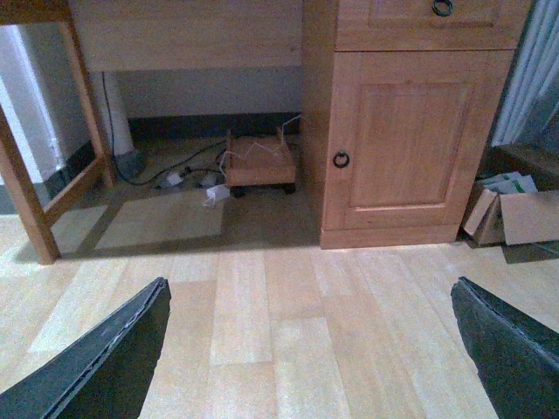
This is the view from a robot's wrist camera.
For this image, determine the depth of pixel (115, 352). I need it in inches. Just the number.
2.9

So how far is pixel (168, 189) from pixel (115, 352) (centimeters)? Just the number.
132.8

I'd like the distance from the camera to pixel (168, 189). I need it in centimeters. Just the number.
133.5

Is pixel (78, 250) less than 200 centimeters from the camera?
Yes.

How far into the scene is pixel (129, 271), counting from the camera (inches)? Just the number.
37.0

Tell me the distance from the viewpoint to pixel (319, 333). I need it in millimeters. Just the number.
756

